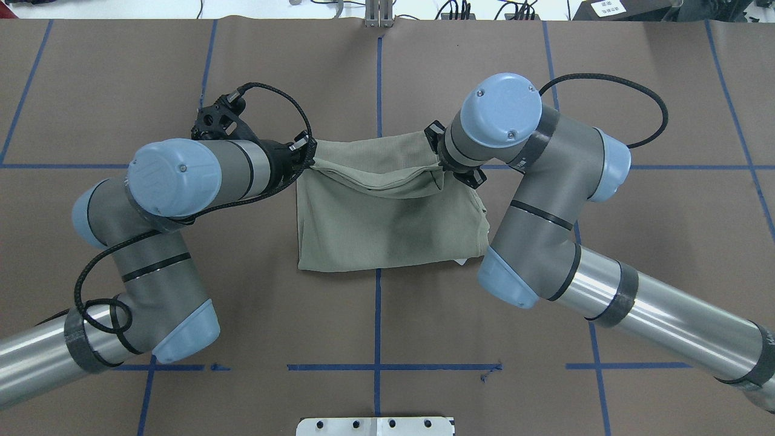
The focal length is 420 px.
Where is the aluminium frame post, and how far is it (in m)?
(378, 13), 0.992 m
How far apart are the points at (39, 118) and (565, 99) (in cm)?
117.7
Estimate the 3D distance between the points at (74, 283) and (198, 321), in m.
0.51
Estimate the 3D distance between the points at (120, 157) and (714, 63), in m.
1.37
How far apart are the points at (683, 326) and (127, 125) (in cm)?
106.1
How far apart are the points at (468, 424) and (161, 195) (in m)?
0.61
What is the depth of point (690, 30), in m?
1.03
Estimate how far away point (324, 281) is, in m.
0.81
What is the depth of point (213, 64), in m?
0.98
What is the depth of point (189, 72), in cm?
98.2
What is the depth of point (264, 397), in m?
0.74
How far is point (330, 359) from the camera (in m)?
0.76
